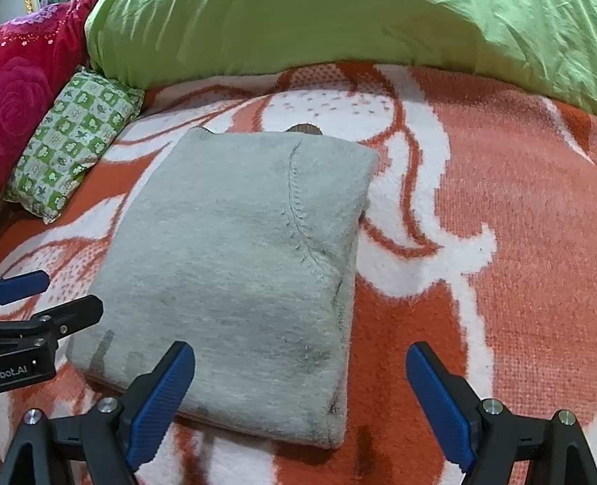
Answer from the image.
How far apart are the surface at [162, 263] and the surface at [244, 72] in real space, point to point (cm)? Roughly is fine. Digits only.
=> 39
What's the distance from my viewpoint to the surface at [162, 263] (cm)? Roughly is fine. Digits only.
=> 21
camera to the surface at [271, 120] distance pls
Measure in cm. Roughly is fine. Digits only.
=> 38
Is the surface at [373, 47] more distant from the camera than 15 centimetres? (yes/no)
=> yes
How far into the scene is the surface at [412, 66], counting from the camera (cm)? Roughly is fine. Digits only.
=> 34
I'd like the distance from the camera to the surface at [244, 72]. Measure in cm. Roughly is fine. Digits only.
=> 44
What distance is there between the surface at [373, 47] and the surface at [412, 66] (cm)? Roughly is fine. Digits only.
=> 6
